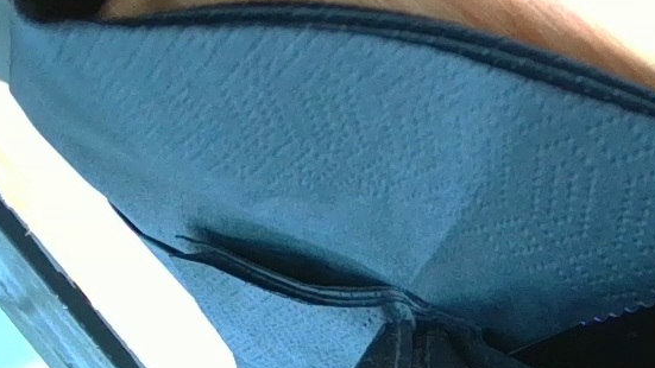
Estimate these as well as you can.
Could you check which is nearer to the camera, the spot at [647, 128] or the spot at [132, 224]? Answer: the spot at [647, 128]
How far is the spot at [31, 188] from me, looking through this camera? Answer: around 12.4 in
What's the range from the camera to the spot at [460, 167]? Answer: around 4.4 in
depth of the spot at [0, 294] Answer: around 18.3 in
